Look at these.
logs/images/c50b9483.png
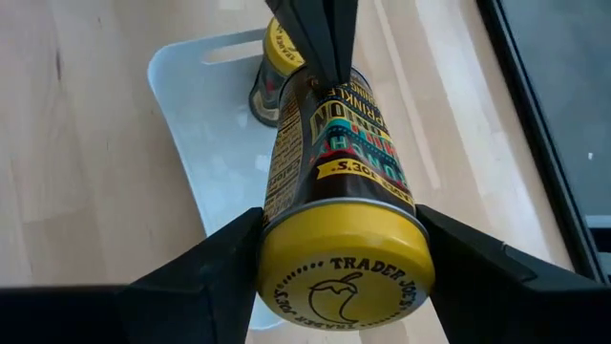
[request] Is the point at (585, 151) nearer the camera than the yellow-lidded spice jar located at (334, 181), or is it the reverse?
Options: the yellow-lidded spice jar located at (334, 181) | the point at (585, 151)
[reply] the yellow-lidded spice jar located at (334, 181)
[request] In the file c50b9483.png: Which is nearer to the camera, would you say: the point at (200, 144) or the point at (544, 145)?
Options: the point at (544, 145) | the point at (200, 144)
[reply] the point at (200, 144)
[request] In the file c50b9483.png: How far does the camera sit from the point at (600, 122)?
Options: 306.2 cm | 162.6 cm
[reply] 162.6 cm
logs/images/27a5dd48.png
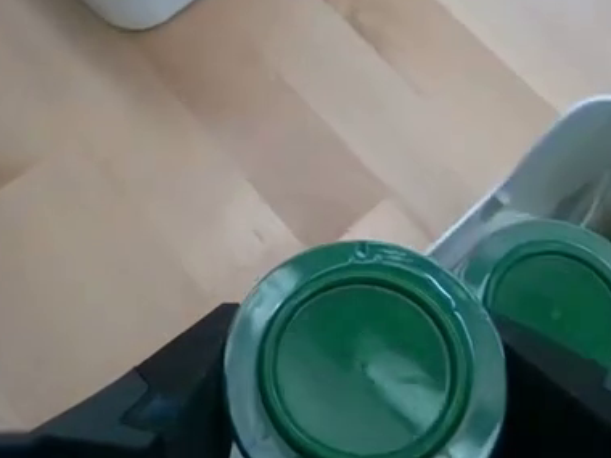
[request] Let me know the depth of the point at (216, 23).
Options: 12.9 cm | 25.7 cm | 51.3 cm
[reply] 25.7 cm
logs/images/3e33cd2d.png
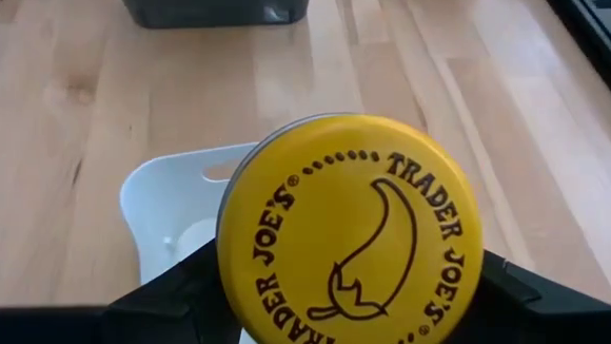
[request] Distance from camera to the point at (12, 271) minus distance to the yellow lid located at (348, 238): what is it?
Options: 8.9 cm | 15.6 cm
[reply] 15.6 cm
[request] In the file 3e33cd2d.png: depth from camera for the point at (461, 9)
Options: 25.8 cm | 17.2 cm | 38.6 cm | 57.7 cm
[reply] 38.6 cm
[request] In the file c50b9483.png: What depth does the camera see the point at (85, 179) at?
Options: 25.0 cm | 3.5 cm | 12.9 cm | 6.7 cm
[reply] 25.0 cm
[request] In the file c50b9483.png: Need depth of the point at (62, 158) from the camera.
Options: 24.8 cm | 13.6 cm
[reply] 24.8 cm
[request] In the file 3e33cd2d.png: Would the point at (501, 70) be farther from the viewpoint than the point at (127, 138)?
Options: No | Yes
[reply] Yes
